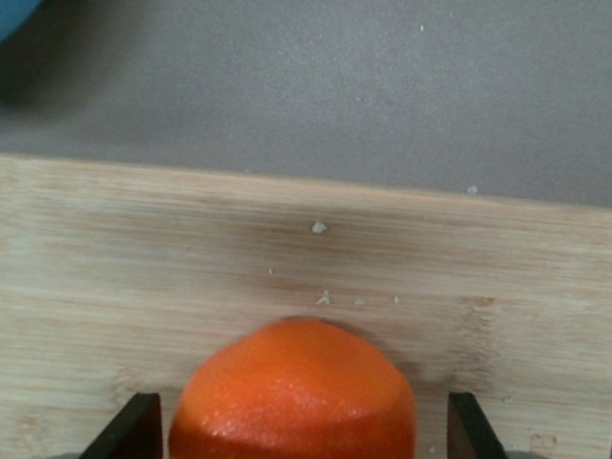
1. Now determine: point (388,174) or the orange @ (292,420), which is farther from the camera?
point (388,174)
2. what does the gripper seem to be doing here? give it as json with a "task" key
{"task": "picking up or placing a round orange fruit"}
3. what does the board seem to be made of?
wood, maybe bamboo
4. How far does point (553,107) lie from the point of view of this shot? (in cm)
17.6 cm
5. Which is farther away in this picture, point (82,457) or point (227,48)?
point (227,48)
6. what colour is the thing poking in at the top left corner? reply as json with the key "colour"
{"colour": "blue"}
